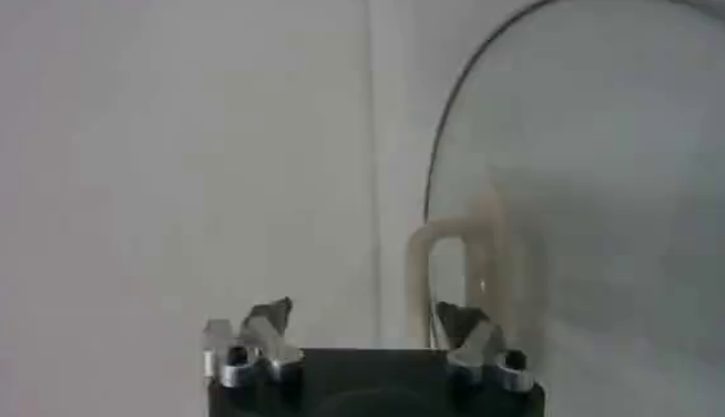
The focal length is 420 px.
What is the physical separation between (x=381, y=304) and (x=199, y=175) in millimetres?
278

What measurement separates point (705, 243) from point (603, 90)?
0.068 m

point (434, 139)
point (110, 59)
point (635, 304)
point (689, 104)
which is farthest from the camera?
point (110, 59)

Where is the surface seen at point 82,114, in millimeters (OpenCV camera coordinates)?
(-312, -104, 454)

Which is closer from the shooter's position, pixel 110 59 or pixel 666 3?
pixel 666 3

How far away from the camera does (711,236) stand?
0.462ft

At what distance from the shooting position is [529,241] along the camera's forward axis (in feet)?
0.760

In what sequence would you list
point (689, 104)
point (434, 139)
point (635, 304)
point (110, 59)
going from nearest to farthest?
1. point (689, 104)
2. point (635, 304)
3. point (434, 139)
4. point (110, 59)

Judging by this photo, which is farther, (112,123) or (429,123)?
(112,123)

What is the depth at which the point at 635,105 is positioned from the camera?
0.160m

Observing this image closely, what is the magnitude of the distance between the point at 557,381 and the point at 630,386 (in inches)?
1.87

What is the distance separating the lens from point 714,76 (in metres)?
0.134

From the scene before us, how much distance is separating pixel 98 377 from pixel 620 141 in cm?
58.2

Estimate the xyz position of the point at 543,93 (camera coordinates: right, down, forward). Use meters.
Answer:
(0.087, -0.056, 0.208)

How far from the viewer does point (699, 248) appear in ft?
0.475

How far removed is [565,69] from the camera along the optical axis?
0.192m

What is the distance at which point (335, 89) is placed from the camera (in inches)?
19.80

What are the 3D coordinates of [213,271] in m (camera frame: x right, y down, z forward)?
(-0.181, 0.076, 0.506)

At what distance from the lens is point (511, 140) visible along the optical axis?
237 mm

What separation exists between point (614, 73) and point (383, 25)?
31.0 centimetres

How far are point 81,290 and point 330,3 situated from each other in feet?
1.461

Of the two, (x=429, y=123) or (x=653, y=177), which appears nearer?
(x=653, y=177)

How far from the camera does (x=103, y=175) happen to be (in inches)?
18.40
